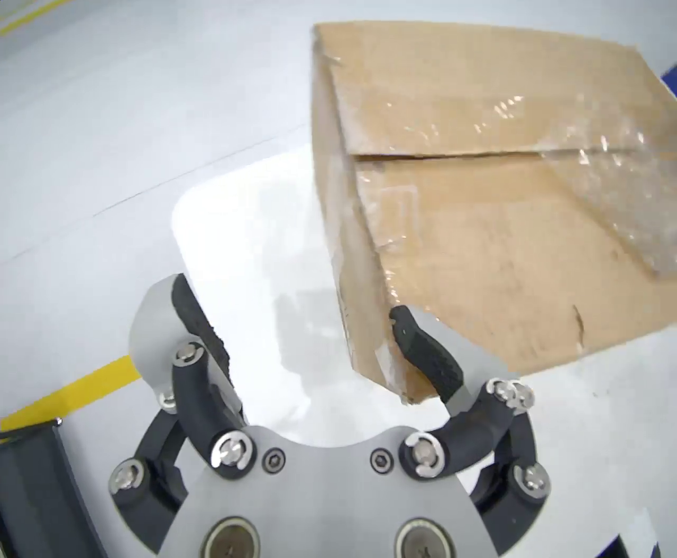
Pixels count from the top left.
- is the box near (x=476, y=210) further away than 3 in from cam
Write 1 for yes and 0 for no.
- 1
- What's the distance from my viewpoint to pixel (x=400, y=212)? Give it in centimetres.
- The camera is 12 cm from pixel (x=400, y=212).
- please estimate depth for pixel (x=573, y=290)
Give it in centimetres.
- 12 cm or so.
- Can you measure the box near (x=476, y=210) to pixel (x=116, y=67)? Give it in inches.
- About 72 in, straight-line.
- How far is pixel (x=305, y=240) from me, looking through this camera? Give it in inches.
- Depth: 11 in.
